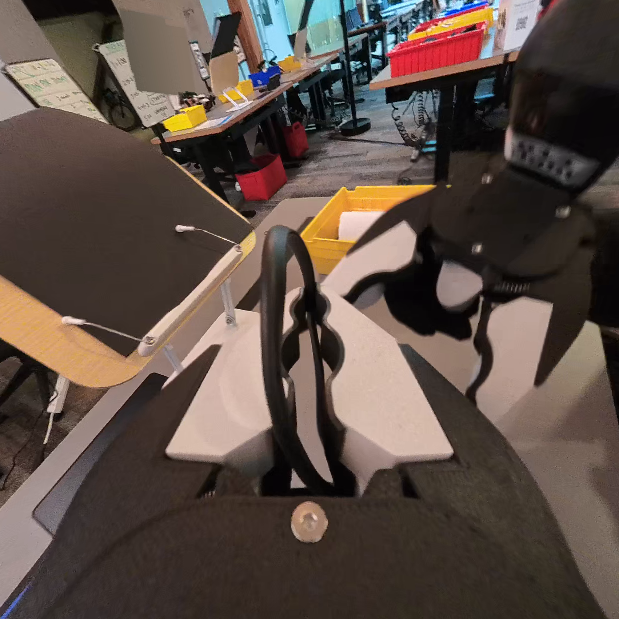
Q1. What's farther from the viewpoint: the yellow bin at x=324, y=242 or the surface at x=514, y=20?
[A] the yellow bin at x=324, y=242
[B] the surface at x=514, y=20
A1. B

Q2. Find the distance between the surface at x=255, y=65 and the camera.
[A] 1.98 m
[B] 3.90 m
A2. B

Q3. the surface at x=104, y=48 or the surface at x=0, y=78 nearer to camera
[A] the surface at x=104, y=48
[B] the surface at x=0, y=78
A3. A

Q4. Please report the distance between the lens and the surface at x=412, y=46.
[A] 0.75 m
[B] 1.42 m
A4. B

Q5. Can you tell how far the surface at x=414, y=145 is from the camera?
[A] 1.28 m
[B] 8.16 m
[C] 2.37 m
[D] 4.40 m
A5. C

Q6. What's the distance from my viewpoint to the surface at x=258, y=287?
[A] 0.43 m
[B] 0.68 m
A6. B

